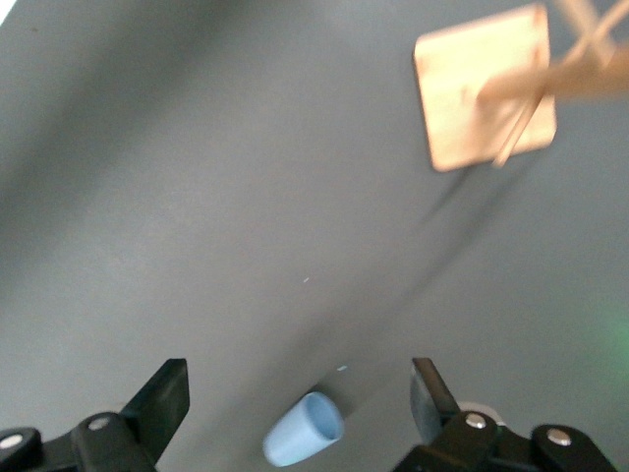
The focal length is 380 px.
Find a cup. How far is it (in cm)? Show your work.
Location: (311, 427)
Edges: (285, 415), (319, 451)
Apparent size = sqrt((319 - 285)**2 + (451 - 415)**2) = 50 px
True size ~ 7.6 cm
Depth = focal length * true size / apparent size = 380 * 7.6 / 50 = 57.8 cm
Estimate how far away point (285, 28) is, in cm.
46.3
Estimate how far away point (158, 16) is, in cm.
46.1
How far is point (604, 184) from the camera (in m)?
0.516
